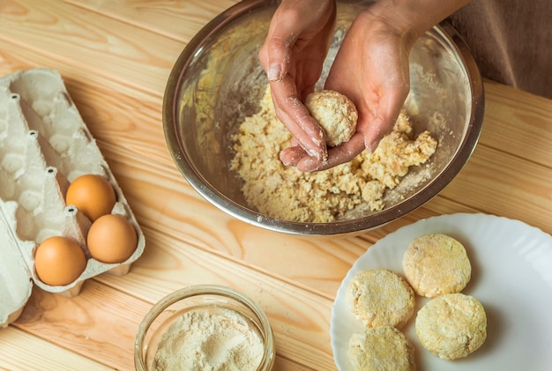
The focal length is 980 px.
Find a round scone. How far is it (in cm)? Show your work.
Location: (436, 265)
Endpoints: (403, 255), (471, 275)
Size in the image = √((471 − 403)² + (275 − 255)²) = 71 px
Real size ≈ 6.1 cm
Depth = focal length × real size ÷ size in the image = 980 × 6.1 ÷ 71 = 84.2 cm
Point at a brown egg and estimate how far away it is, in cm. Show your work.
Location: (59, 261)
Endpoints: (34, 266), (85, 256)
Size in the image = √((85 − 34)² + (266 − 256)²) = 52 px
Real size ≈ 4.5 cm
Depth = focal length × real size ÷ size in the image = 980 × 4.5 ÷ 52 = 84.8 cm
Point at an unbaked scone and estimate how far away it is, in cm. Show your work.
Location: (451, 325)
Endpoints: (416, 330), (486, 321)
Size in the image = √((486 − 416)² + (330 − 321)²) = 71 px
Real size ≈ 5.8 cm
Depth = focal length × real size ÷ size in the image = 980 × 5.8 ÷ 71 = 80.1 cm
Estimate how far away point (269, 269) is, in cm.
88.2
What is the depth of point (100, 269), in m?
0.855
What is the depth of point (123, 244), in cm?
85.2
